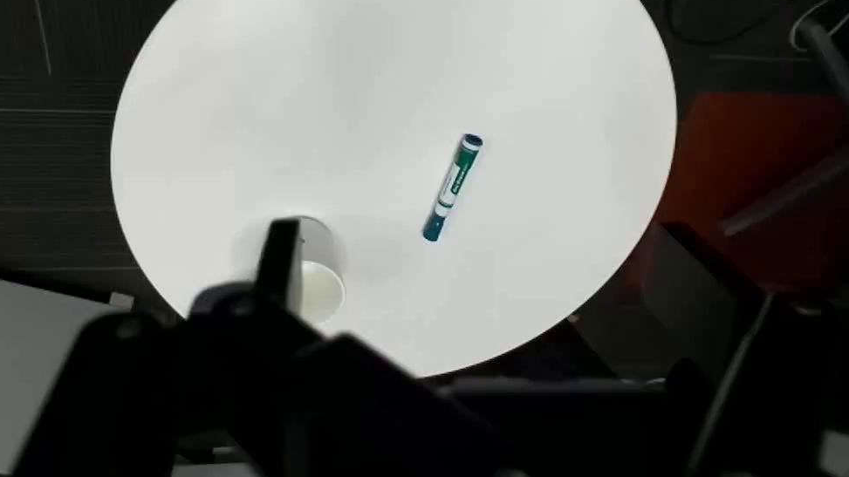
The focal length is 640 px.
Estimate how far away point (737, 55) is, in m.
1.589
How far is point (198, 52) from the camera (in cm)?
58.2
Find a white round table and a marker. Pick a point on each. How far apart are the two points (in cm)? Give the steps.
White round table: at (380, 21), depth ≈ 58.5 cm
Marker: at (454, 187), depth ≈ 68.2 cm
Offset across the image ≈ 17.5 cm
Depth offset = 68.2 - 58.5 = 9.7 cm
Straight-line distance = √(offset across the image² + depth offset²) = √(17.5² + 9.7²) = 20.0 cm
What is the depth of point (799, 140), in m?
1.783
